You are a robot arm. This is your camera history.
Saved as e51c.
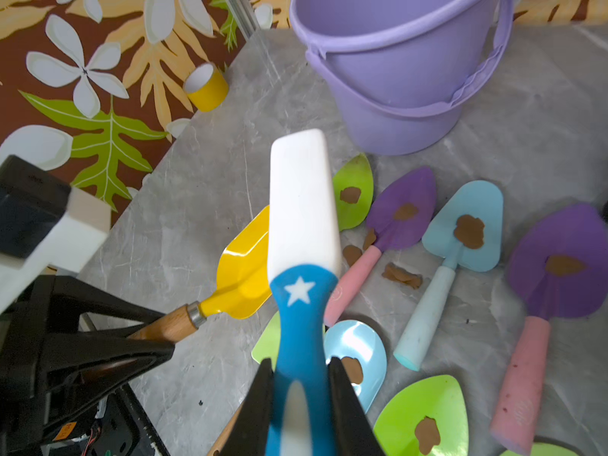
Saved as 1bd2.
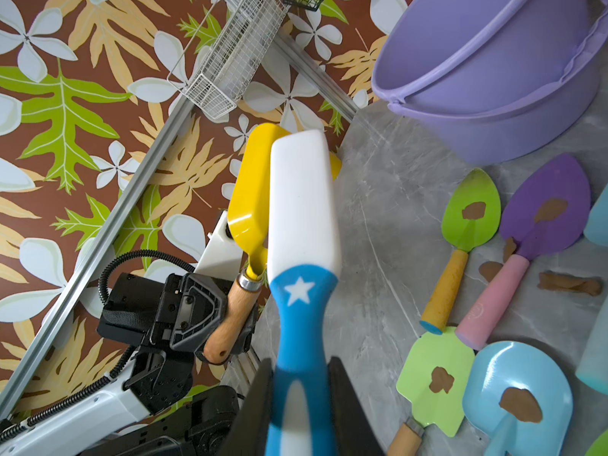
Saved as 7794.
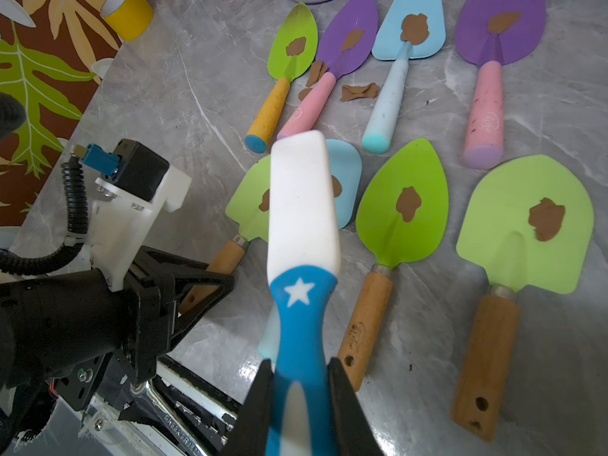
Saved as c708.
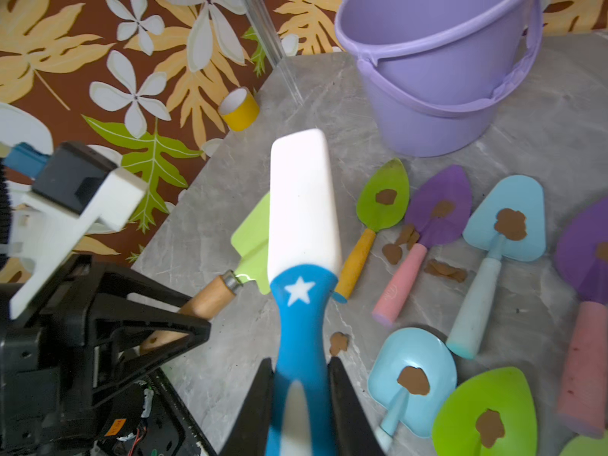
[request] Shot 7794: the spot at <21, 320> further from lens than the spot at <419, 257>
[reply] no
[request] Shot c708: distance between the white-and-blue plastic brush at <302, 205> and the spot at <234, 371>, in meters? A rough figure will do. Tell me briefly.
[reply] Just about 0.32 m.
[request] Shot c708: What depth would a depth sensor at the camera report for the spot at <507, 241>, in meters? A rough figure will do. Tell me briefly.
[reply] About 0.29 m from the camera.
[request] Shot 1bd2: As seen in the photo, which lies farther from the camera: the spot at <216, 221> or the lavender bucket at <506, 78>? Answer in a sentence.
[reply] That would be the spot at <216, 221>.
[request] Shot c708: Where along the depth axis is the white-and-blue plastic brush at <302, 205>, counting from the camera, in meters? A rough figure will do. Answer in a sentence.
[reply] Its depth is about 0.13 m.
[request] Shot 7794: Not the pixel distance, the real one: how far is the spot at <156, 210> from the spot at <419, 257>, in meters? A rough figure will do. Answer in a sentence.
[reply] I get 0.20 m.
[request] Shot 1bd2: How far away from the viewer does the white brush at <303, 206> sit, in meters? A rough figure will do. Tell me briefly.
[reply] Depth: 0.13 m.
